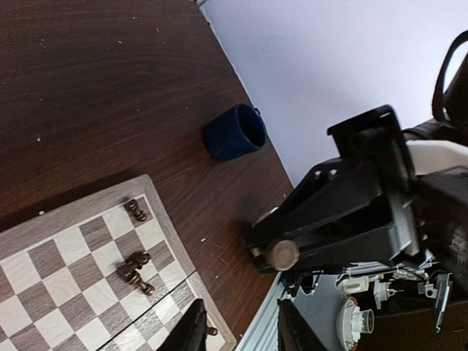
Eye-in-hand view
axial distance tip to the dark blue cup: 33.0 centimeters
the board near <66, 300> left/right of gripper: left
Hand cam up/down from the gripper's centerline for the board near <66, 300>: down
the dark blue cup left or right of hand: left
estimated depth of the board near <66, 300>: 17.7 centimeters
